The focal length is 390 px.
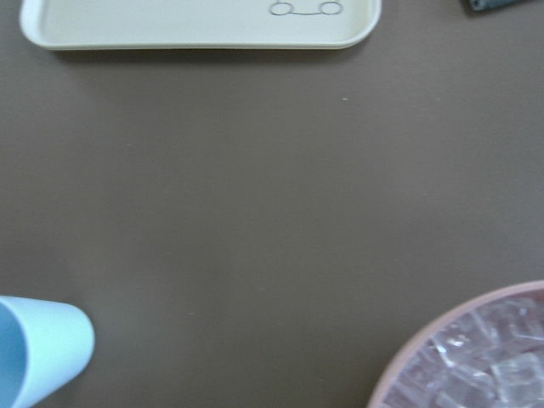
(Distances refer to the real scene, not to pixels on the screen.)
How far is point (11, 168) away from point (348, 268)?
28.8 centimetres

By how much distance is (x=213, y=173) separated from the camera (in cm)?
31.1

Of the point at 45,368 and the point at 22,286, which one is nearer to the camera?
the point at 45,368

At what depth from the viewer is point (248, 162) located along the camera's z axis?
310mm

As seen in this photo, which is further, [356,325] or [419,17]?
[419,17]

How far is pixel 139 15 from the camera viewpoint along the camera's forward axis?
0.343 meters

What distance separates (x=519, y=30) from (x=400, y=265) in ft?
0.690

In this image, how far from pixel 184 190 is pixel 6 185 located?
0.502 feet

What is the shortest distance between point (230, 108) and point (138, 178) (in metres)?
0.094

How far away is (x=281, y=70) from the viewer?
1.056 feet

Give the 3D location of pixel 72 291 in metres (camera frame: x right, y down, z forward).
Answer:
(-0.155, 0.068, 0.303)

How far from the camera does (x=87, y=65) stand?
1.117 feet

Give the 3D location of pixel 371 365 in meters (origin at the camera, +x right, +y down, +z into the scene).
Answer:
(0.069, 0.113, 0.274)

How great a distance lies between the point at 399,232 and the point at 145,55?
0.836ft

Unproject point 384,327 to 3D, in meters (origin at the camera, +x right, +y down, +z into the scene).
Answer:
(0.079, 0.088, 0.278)

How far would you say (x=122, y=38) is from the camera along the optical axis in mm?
340

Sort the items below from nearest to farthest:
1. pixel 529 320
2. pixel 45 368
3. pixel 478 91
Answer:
pixel 529 320 → pixel 45 368 → pixel 478 91

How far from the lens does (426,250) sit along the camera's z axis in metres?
0.285

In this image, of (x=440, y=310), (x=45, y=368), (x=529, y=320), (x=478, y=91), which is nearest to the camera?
(x=529, y=320)

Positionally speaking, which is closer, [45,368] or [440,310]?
[45,368]

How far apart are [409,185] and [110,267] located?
237mm

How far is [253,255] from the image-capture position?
0.296 meters

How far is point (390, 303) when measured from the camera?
0.280 m
